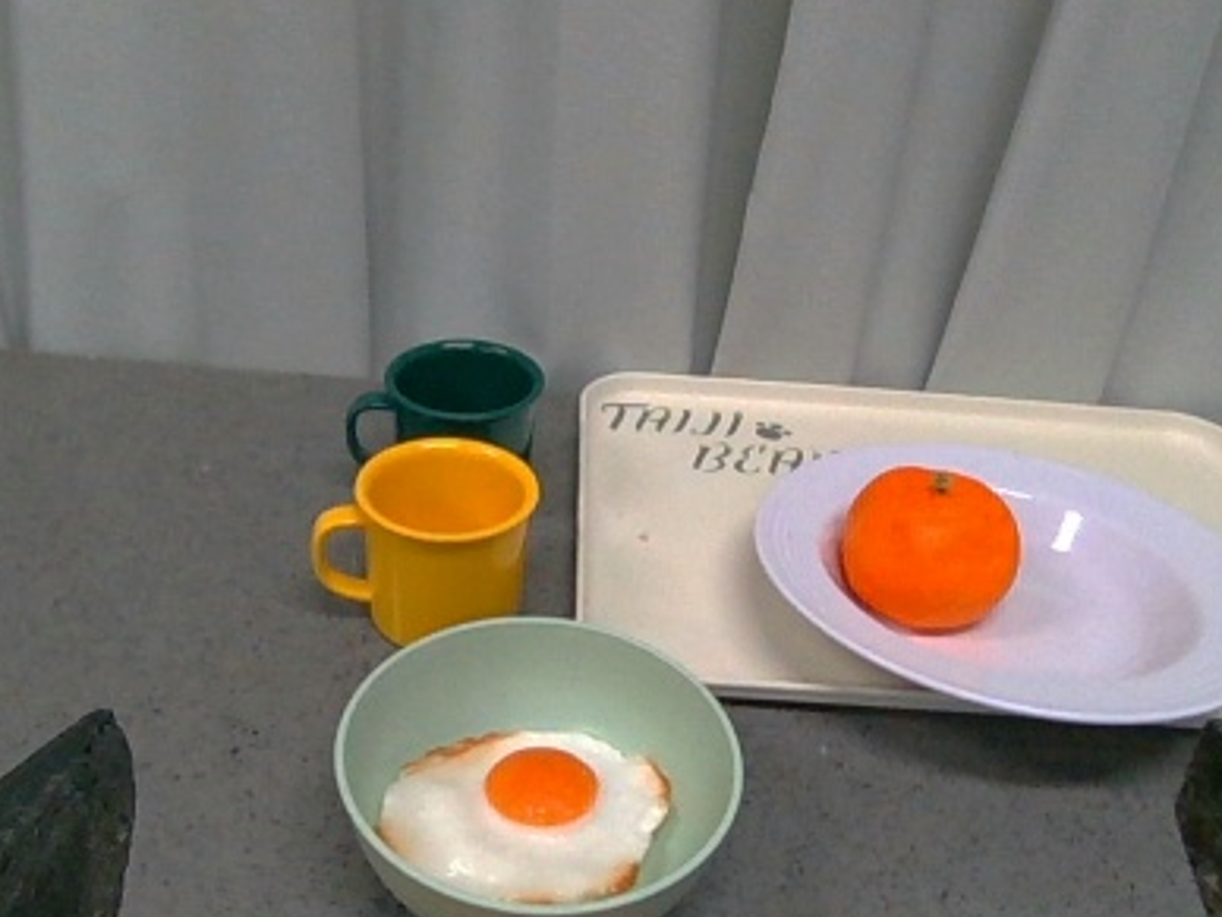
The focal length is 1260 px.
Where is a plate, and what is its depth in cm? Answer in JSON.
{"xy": [1138, 619], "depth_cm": 58.2}
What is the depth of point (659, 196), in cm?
67.0
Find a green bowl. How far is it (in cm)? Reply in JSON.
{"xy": [521, 669], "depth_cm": 46.9}
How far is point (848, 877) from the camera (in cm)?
45.0
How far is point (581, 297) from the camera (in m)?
0.712
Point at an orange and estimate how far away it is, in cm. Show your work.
Location: (927, 540)
Endpoints: (842, 549), (1018, 549)
Span in the image = 1018 - 842 = 176 px
True span ≈ 7.4 cm
Depth = focal length · true span / span in the image = 1260 · 7.4 / 176 = 53.0 cm
